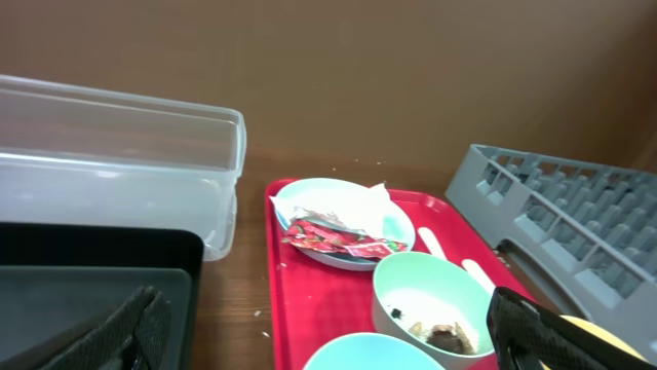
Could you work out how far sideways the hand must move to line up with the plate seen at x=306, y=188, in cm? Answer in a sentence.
Compared with the fingertips, the plate seen at x=306, y=188 sits off to the side by 3.3 cm left.
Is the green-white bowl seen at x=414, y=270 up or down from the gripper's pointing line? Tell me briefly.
The gripper should go down.
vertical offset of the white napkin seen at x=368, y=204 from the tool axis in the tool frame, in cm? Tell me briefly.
Go 16.8 cm down.
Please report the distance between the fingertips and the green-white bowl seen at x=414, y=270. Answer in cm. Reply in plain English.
Distance from the fingertips to the green-white bowl seen at x=414, y=270: 27.5 cm.
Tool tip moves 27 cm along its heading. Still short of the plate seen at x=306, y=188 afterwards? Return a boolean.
true
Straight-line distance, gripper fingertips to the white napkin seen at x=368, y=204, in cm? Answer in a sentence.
Measured at the fingertips, my distance to the white napkin is 40.0 cm.
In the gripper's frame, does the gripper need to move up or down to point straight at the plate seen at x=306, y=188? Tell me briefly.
You'd move down.
